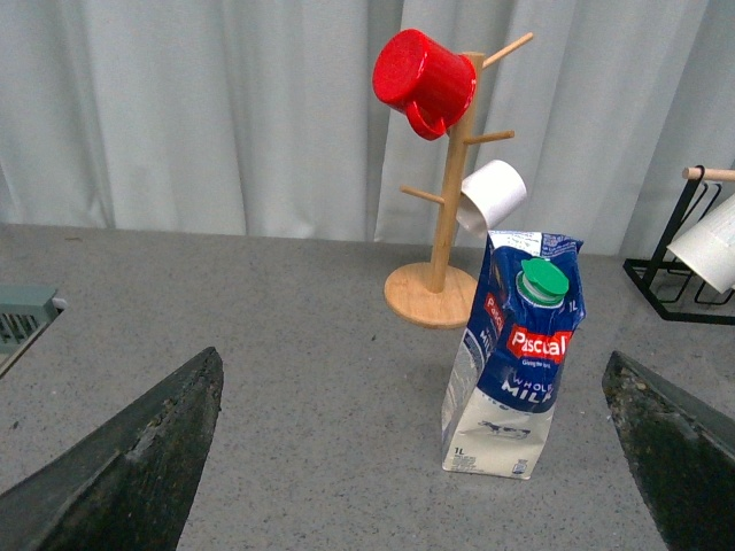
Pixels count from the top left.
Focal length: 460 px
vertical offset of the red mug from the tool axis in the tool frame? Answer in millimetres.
Up: 21 mm

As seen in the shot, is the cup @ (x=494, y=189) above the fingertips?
Yes

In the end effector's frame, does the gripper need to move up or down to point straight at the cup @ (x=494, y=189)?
Down

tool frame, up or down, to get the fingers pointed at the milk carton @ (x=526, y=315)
Down

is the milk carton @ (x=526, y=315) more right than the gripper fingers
Yes

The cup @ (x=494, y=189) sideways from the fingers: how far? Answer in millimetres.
Right: 133 mm

